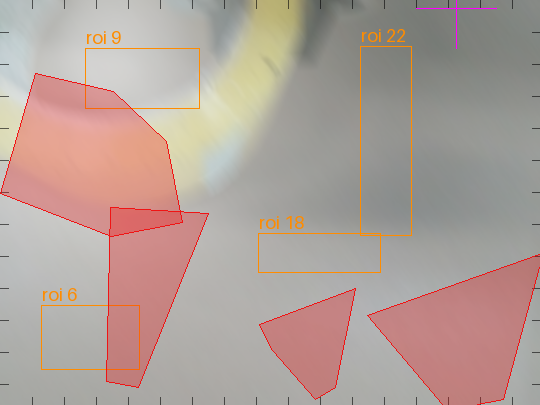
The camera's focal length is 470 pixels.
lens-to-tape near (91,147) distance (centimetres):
11.9
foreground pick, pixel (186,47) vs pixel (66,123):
pixel (66,123)
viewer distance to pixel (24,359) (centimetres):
16.2
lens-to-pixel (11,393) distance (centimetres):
16.0
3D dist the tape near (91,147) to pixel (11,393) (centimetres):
10.5
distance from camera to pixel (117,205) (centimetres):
16.7
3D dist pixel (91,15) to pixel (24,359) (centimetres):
13.1
